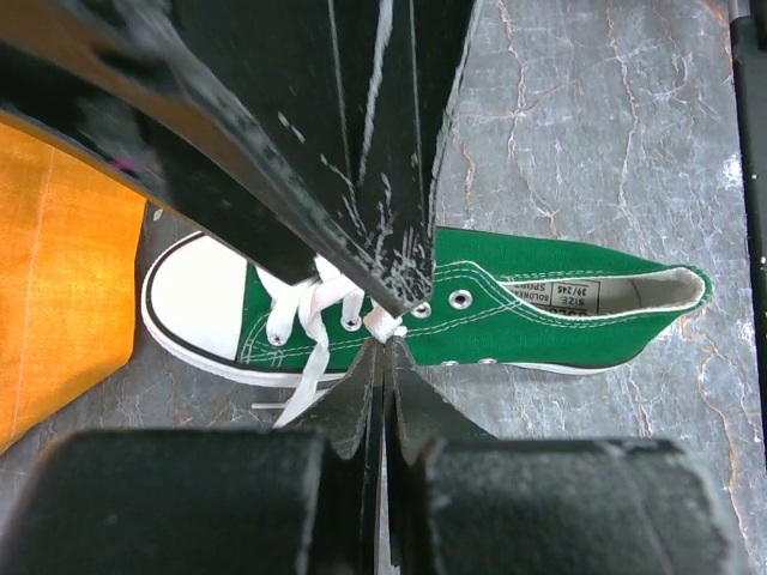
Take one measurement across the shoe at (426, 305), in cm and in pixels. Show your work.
True span ≈ 24.9 cm
Opposite edges: (143, 312), (706, 299)
Span in the image = √((706 − 143)² + (312 − 299)²) = 563 px
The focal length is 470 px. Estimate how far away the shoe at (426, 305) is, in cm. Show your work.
Distance = focal length × true span / span in the image = 470 × 24.9 / 563 = 20.8 cm
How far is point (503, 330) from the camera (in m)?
0.20
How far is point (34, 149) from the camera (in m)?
0.21
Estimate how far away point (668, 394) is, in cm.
25.2
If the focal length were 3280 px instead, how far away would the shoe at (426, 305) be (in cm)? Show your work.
Distance = focal length × true span / span in the image = 3280 × 24.9 / 563 = 145.1 cm
